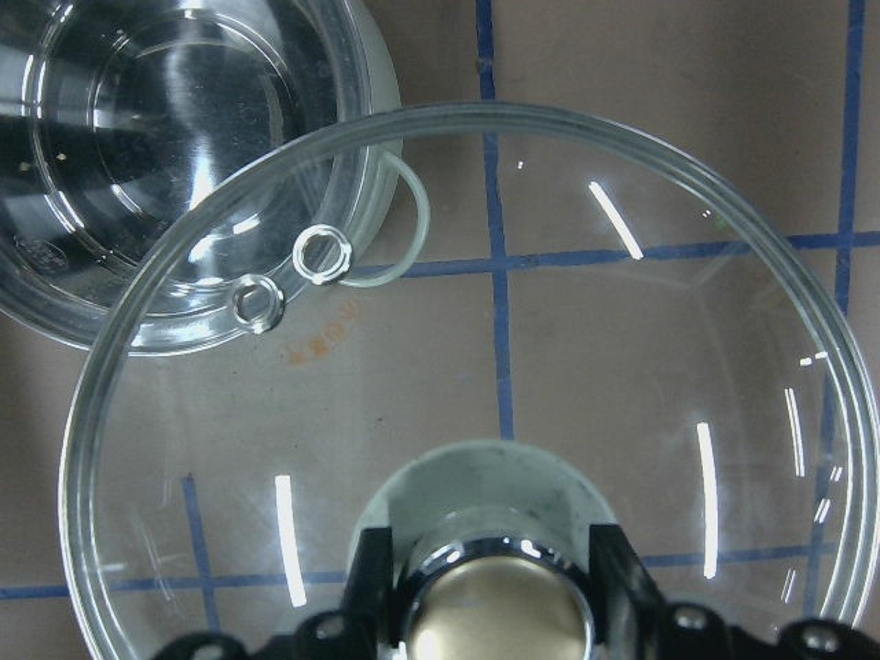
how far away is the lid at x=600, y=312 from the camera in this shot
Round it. ~45 cm
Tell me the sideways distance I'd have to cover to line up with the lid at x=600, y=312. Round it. right by 10 cm
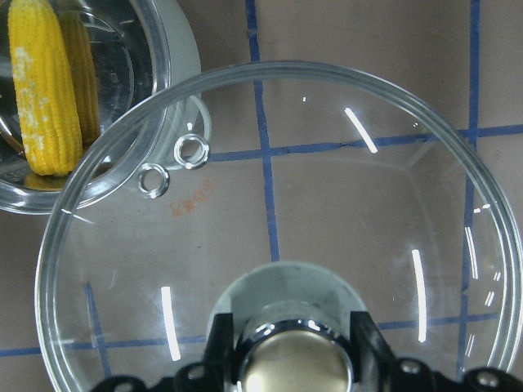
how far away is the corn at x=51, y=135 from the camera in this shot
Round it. ~36 cm
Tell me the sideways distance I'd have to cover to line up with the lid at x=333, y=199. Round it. right by 7 cm
